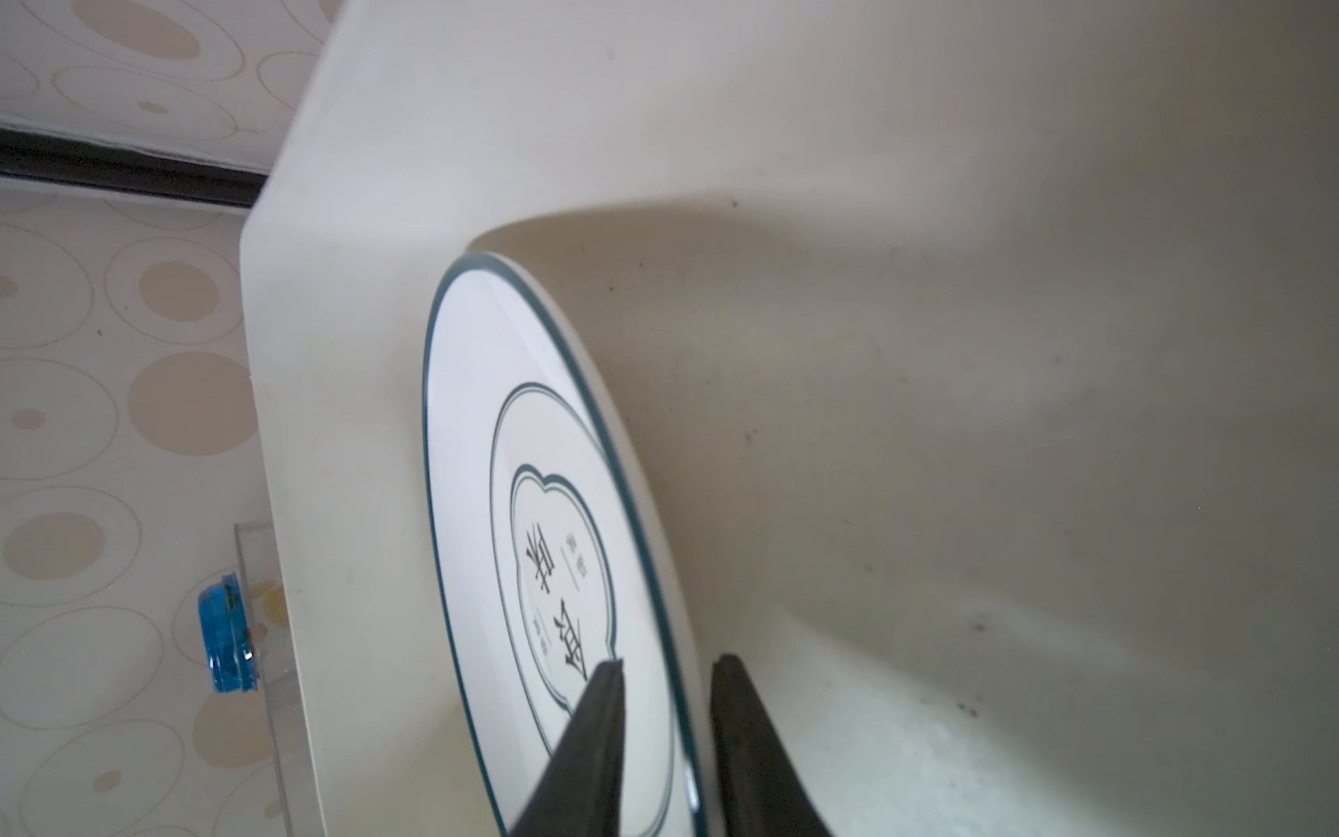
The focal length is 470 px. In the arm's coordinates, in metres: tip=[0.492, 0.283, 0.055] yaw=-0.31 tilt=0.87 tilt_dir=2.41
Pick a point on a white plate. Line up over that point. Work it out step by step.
White plate: at (555, 568)
Going straight down, the gripper lands at: (750, 623)
Offset right in the picture ≈ -0.085 m
Offset up in the picture ≈ -0.016 m (measured in the arm's xy plane; from this camera angle, the point appears above the landing spot)
Picture right, in the arm's axes = (cos(yaw), sin(yaw)) = (cos(-0.31), sin(-0.31)) = (0.952, -0.305)
Picture up, in the arm's axes = (-sin(yaw), cos(yaw)) = (0.305, 0.952)
Move = offset right × picture right + offset up × picture up = -0.085 × (0.952, -0.305) + (-0.016) × (0.305, 0.952) = (-0.086, 0.011) m
New position = tip + move = (0.492, 0.283) + (-0.086, 0.011) = (0.406, 0.294) m
Length of the move = √((-0.086)² + 0.011²) = 0.087 m
Lined up already (within 0.02 m)? 0.087 ≥ 0.02, so no
